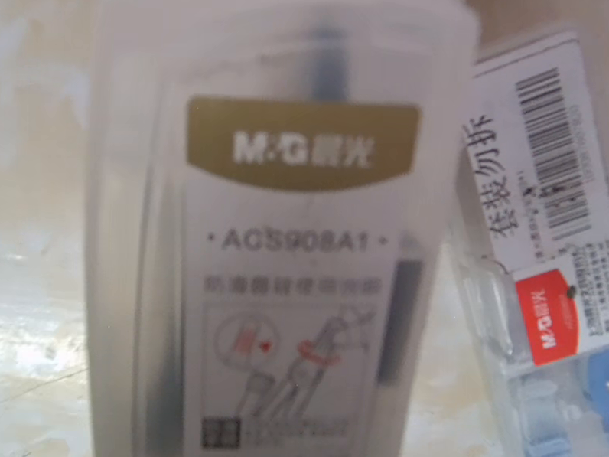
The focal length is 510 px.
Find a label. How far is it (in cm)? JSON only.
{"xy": [533, 151], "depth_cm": 12.7}
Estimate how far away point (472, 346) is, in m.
0.155
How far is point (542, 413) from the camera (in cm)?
14.5
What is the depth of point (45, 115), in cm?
14.4
